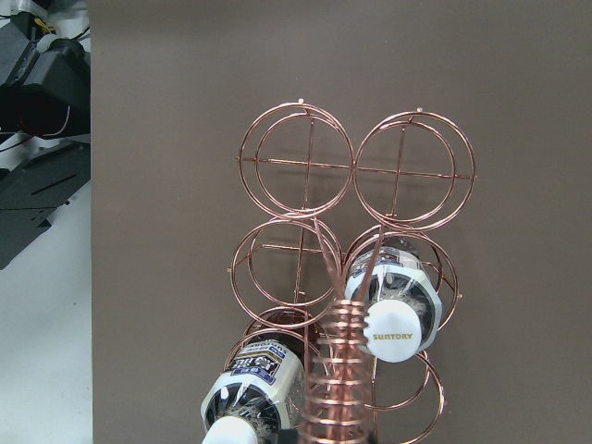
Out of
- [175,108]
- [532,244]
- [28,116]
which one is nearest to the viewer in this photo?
[532,244]

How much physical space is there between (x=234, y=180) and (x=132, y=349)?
0.222 meters

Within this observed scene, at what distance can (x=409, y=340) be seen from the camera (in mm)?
261

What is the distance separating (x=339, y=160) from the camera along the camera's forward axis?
445 mm

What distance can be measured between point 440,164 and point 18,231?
1.675ft

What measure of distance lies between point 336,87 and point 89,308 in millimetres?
443

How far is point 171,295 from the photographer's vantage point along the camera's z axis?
1.556 ft

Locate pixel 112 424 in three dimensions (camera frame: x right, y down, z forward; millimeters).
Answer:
(-211, 229, 492)

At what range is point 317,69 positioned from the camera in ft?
1.449

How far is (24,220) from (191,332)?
255 mm

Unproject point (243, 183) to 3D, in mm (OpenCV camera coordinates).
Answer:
(-56, -43, 455)

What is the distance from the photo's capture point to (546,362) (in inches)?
17.04

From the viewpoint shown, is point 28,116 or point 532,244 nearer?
point 532,244

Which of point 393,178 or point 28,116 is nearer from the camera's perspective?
point 393,178

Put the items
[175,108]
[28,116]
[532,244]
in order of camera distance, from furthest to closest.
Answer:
[28,116] → [175,108] → [532,244]

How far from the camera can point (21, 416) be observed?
0.622 meters

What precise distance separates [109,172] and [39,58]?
13.8 cm

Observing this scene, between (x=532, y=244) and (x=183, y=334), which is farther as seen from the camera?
(x=183, y=334)

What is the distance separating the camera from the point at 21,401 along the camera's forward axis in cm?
62.0

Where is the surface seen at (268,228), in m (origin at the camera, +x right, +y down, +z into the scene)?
(-0.030, 0.005, 0.458)

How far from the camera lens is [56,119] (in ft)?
1.712

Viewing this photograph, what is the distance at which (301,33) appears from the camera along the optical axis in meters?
0.441

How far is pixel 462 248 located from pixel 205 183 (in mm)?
275
